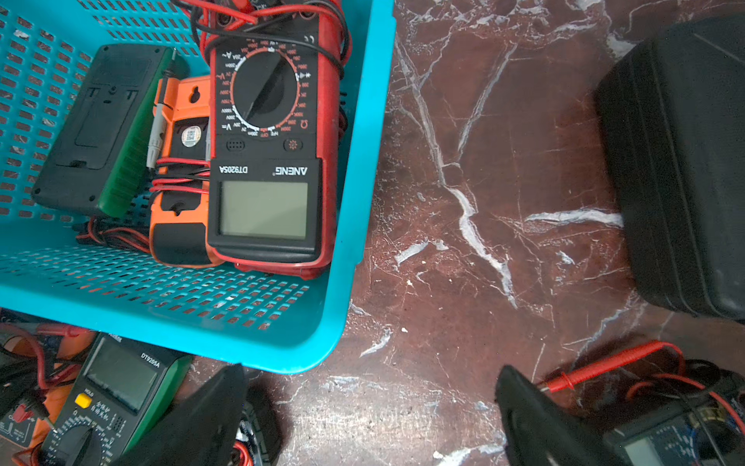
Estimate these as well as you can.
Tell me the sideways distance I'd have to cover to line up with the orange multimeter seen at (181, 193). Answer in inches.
6.4 in to the left
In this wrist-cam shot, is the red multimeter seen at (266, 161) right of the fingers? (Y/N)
N
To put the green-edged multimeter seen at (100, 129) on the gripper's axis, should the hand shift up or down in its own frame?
Up
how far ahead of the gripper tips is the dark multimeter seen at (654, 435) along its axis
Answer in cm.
3.8 cm
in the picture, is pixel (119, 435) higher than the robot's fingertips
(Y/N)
N
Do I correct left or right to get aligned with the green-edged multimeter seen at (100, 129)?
Left
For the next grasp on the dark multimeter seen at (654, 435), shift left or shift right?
Right
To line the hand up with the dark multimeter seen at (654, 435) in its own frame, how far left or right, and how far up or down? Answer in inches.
7.6 in to the right; 4.2 in down
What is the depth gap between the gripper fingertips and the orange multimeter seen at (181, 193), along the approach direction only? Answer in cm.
15.2 cm
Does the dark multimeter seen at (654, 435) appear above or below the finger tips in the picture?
Below
